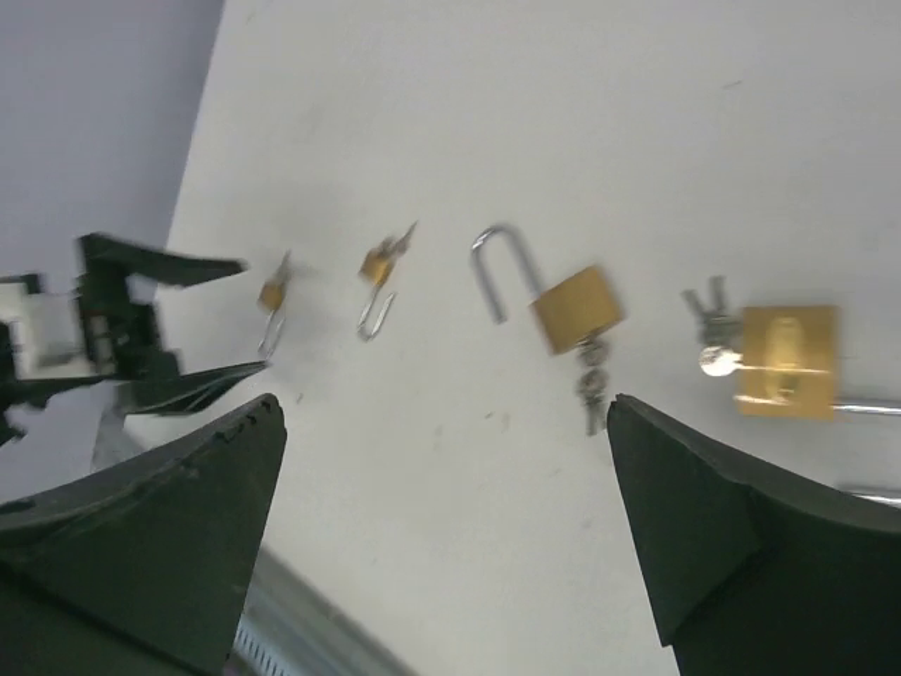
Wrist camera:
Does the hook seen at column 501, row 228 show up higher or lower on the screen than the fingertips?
Higher.

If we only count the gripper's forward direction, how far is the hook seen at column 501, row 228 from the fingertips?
0.285 meters.

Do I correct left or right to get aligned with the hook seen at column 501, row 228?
Right.

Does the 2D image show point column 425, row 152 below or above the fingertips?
Above.

